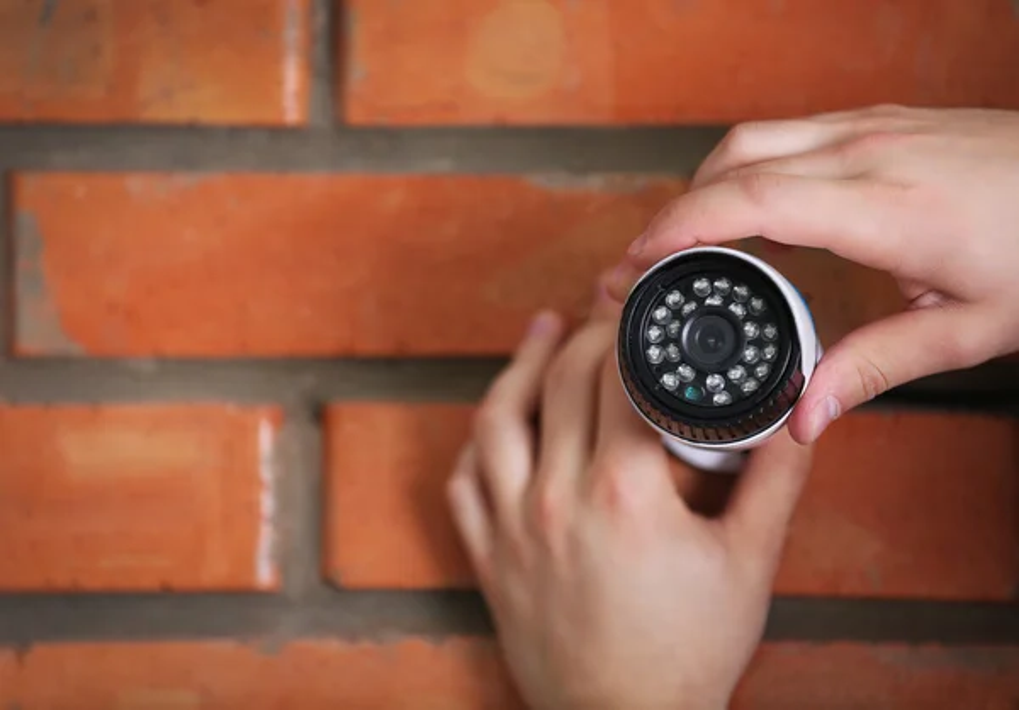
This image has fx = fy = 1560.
I need to know which is nearer the camera, pixel [180, 72] or the black lens ring @ [644, 320]. -> black lens ring @ [644, 320]
Which would the camera see as farther away: the security camera @ [715, 354] or pixel [775, 67]? -> pixel [775, 67]
What's nearer the camera in this picture, pixel [985, 267] or pixel [150, 296]? -> pixel [985, 267]
Tell me the distance between the black lens ring @ [644, 320] and the security camera @ [715, 354]. Report lengths in centimetres. -> 2.4
What distance is there between pixel [985, 267] and pixel [150, 296]? Report lengths in centimetres. -> 32.0
